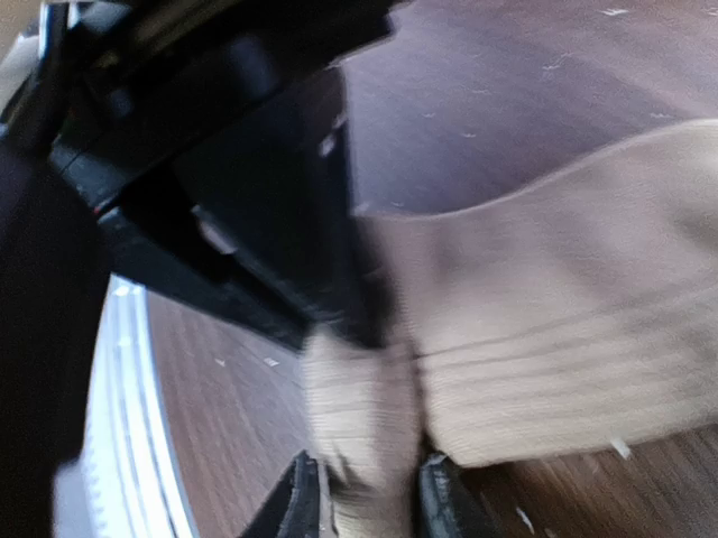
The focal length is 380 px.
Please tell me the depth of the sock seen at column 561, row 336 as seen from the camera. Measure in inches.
Approximately 3.3in

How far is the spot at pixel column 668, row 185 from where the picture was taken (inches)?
Approximately 3.1in

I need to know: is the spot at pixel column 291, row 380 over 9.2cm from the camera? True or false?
True

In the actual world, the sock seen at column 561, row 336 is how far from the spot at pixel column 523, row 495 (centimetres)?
Approximately 4.1cm

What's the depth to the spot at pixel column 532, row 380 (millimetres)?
Approximately 85mm

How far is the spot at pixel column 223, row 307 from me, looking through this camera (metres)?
Approximately 0.083m

